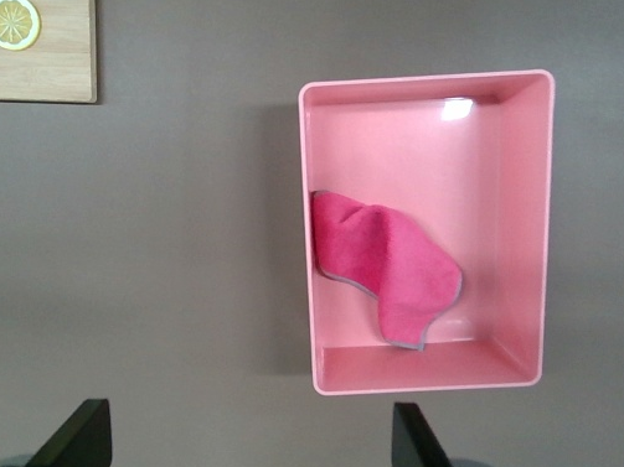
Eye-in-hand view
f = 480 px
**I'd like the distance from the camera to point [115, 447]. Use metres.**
0.621

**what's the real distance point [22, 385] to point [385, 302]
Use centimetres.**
47.8

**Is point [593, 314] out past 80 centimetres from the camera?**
Nope

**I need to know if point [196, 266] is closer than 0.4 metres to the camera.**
Nope

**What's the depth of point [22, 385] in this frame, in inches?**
23.7

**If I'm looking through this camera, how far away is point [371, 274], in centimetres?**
57.6

